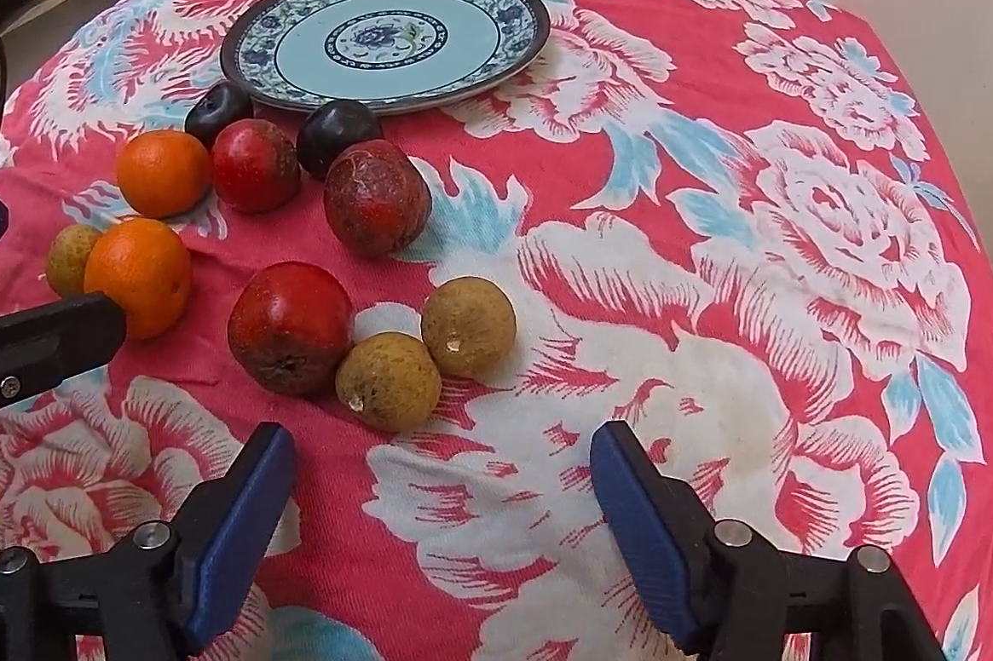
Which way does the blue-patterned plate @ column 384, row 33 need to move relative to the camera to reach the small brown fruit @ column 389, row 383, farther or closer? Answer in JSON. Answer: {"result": "closer"}
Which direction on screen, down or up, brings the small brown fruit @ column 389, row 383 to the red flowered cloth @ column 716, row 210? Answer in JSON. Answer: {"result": "up"}
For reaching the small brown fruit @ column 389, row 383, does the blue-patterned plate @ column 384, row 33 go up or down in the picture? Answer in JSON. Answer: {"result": "down"}
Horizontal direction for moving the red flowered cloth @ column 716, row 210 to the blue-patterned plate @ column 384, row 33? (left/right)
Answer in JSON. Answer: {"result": "left"}
